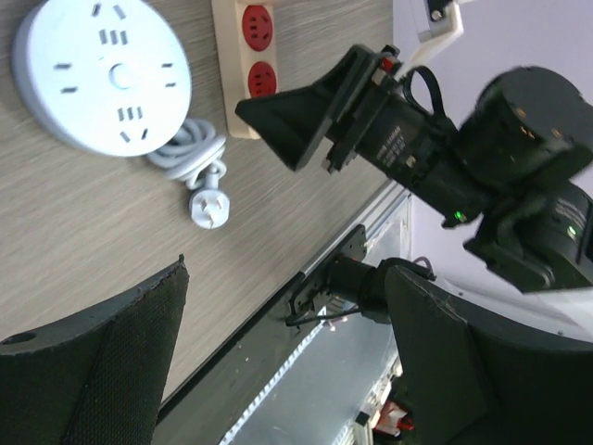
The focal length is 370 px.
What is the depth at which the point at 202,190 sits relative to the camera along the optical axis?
0.319m

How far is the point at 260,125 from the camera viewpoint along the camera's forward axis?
0.979 ft

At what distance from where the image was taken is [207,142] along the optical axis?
0.272 meters

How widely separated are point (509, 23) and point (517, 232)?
1.309 ft

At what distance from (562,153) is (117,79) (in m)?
0.271

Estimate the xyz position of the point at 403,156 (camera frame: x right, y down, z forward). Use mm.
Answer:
(79, -51, 272)

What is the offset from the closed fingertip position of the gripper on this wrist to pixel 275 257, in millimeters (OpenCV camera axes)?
(-24, 23, 307)

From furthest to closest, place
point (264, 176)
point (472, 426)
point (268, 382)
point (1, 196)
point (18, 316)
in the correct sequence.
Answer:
1. point (268, 382)
2. point (264, 176)
3. point (18, 316)
4. point (1, 196)
5. point (472, 426)

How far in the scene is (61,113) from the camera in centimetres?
20.7

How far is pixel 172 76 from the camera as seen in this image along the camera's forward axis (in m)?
0.254

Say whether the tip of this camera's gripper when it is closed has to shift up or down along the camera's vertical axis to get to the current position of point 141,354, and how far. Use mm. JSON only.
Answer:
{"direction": "down", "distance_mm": 19}

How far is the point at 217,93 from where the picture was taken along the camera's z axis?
32.9cm

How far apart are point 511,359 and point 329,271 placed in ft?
1.592

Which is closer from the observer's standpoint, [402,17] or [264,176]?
[264,176]

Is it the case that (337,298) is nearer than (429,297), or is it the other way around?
(429,297)

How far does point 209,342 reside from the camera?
1.302ft

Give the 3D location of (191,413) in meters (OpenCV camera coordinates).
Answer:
(-0.117, 0.208, 0.397)

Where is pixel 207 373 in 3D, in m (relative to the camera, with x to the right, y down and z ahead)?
(-0.101, 0.166, 0.406)

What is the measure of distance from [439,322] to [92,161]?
0.255 meters

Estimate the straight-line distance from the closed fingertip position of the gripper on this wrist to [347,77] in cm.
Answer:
15.1

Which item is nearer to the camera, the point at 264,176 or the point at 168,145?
the point at 168,145

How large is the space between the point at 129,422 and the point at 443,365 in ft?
0.275

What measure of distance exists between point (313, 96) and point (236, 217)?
0.544ft

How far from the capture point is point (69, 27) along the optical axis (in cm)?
20.2

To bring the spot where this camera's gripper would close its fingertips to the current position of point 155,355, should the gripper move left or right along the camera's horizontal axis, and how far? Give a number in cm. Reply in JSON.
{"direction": "left", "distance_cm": 4.1}

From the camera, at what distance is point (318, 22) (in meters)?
0.417

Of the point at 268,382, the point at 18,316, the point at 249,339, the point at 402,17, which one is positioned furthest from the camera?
the point at 402,17
